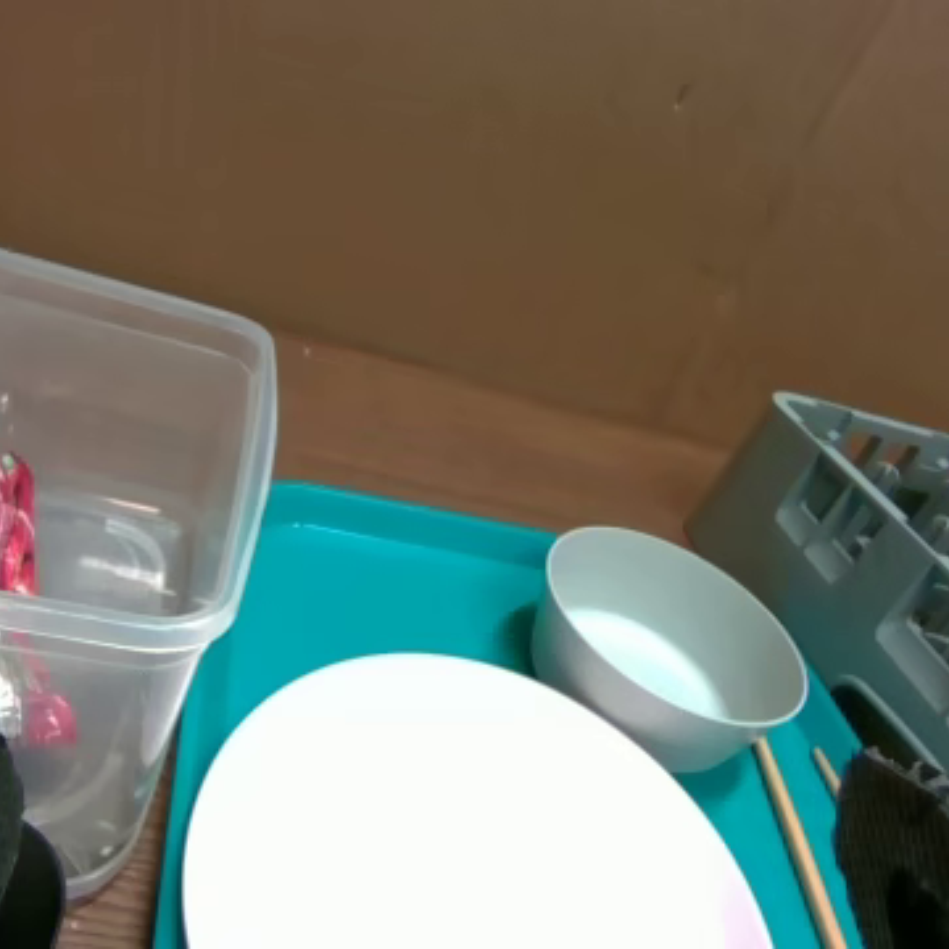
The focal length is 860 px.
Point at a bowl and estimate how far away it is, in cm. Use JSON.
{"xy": [660, 644], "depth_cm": 41.2}
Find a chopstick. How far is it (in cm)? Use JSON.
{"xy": [818, 905], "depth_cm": 31.4}
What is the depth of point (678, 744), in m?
0.327
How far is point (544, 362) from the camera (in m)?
0.637
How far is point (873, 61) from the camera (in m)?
0.544
